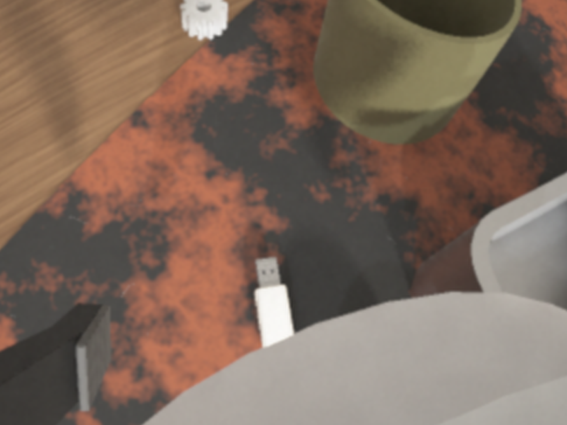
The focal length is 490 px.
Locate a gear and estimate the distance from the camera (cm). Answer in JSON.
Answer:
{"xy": [203, 14], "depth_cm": 23.4}

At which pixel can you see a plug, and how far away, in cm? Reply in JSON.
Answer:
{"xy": [272, 303], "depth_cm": 19.0}

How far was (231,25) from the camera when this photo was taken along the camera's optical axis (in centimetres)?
24.9

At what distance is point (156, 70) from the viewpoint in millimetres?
235

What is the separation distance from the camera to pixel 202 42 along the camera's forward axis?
0.244 meters

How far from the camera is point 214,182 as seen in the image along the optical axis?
21.7 cm

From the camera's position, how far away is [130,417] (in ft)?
0.584

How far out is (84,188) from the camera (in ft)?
0.684

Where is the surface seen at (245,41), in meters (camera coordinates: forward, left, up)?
(0.246, 0.018, 0.090)

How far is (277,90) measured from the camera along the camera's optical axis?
0.779 feet

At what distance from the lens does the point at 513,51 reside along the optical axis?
0.875 feet

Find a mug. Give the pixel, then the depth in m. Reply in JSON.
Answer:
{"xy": [391, 55], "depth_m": 0.178}

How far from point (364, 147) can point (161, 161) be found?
0.096 meters

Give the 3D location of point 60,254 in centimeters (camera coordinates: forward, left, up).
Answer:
(19.7, 9.6, -2.0)

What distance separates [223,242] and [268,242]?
1.9cm
